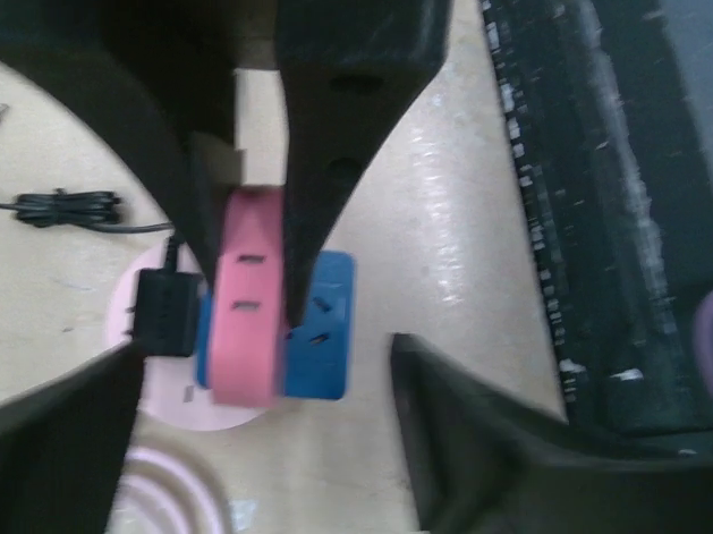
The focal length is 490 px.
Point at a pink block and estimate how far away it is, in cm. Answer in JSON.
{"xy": [247, 332], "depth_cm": 12.6}
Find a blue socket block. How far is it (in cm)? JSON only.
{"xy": [317, 346], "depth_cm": 18.6}
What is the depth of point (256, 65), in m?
0.127
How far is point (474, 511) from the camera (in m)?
0.067
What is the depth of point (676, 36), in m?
0.308
